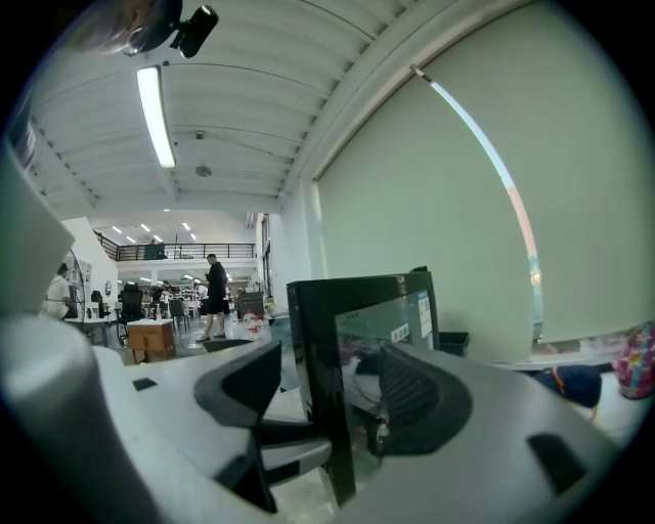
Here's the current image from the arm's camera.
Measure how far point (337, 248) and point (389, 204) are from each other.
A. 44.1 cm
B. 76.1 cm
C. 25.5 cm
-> B
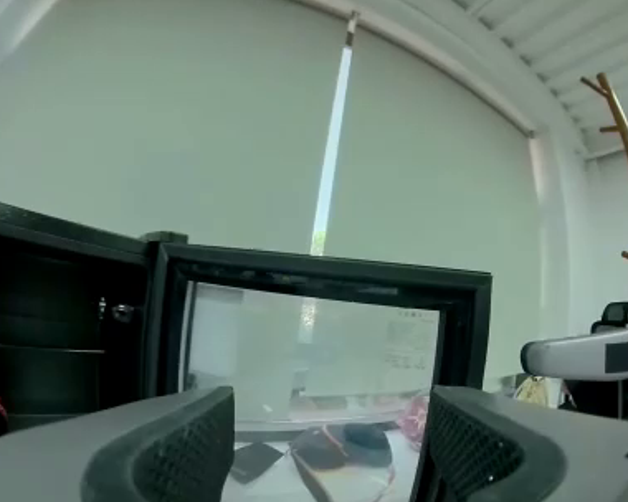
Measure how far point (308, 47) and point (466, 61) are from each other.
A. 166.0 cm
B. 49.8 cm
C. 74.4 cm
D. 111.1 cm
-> D
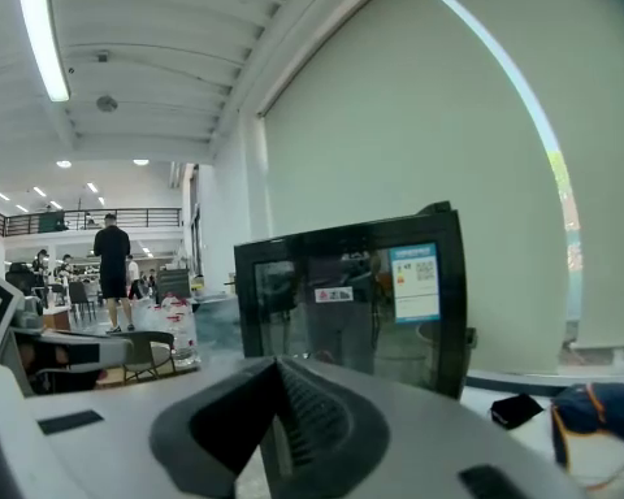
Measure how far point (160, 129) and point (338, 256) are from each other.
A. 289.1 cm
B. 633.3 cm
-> A
